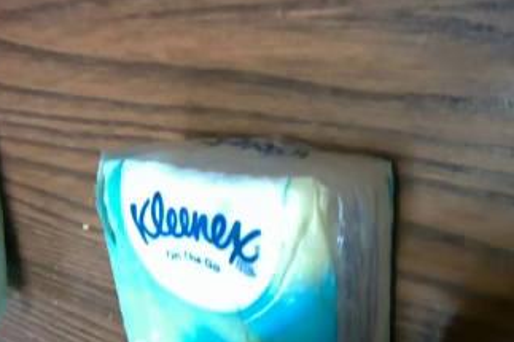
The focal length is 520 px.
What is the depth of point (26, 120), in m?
0.147
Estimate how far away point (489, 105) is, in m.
0.082
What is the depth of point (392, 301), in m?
0.102
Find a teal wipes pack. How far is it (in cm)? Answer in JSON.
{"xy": [245, 220], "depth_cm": 8.0}
